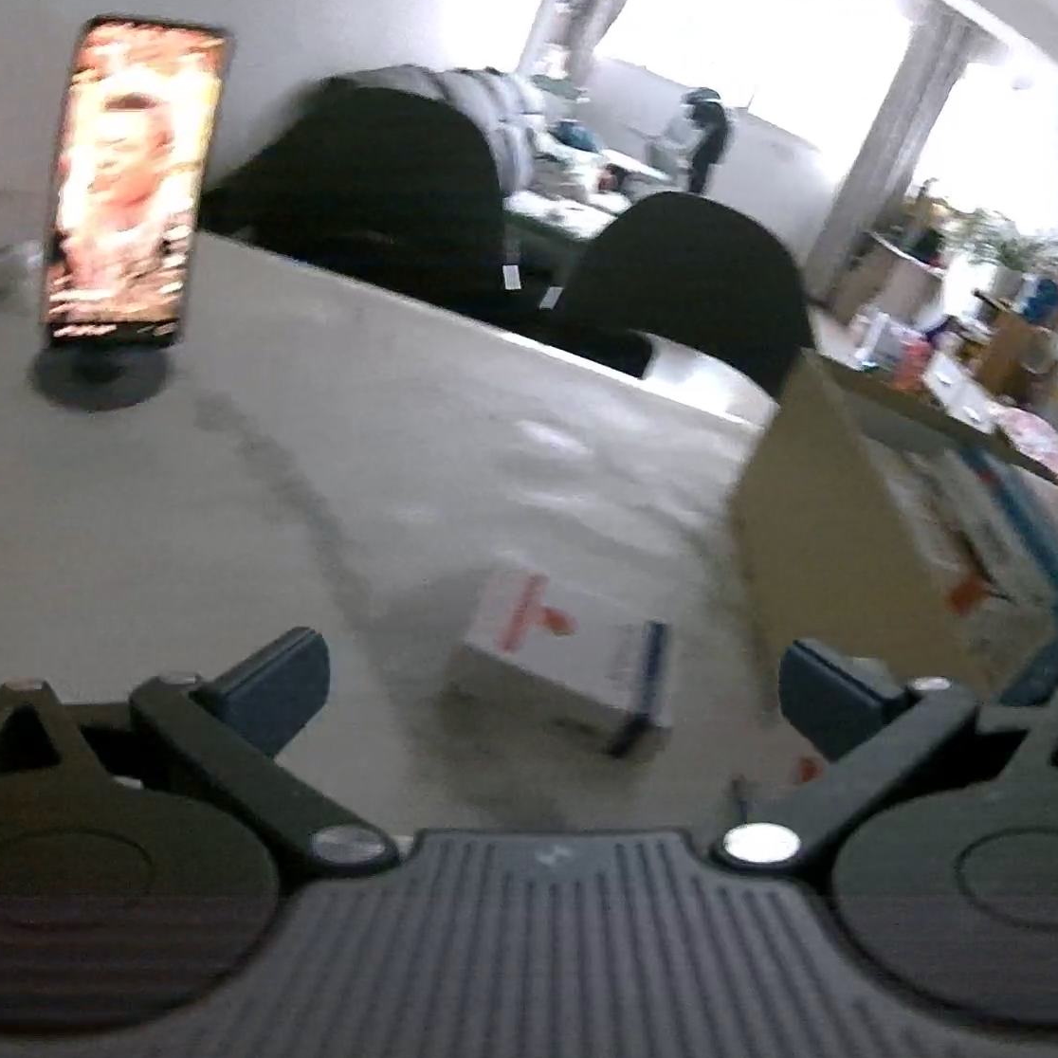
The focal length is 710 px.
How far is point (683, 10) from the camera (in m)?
3.790
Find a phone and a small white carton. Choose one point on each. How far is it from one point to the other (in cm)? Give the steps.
Phone: pixel (147, 82), depth ≈ 24.4 cm
Small white carton: pixel (552, 650), depth ≈ 26.3 cm
Gap in the image plane ≈ 30.5 cm
Depth gap = 26.3 - 24.4 = 1.9 cm
Distance = √(gap in the image plane² + depth gap²) = √(30.5² + 1.9²) = 30.6 cm
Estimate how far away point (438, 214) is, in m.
1.079
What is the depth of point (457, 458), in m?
0.395
